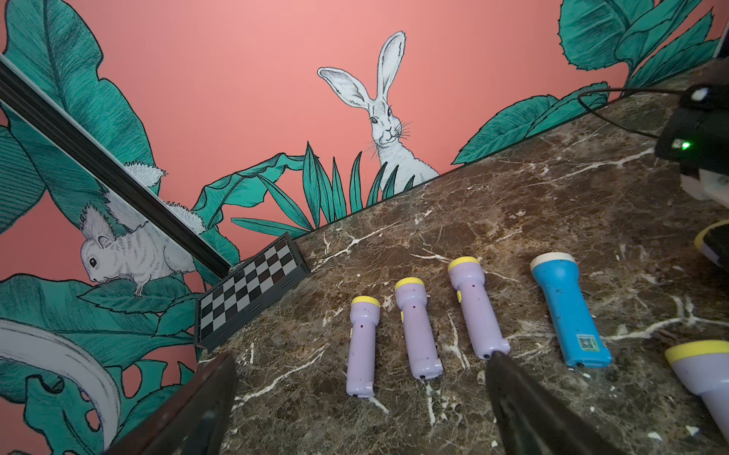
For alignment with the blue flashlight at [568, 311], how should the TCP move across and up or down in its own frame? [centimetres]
It's 23.5 cm right and 12.5 cm down.
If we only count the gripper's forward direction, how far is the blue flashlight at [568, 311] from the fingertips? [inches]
Roughly 5.9 in.
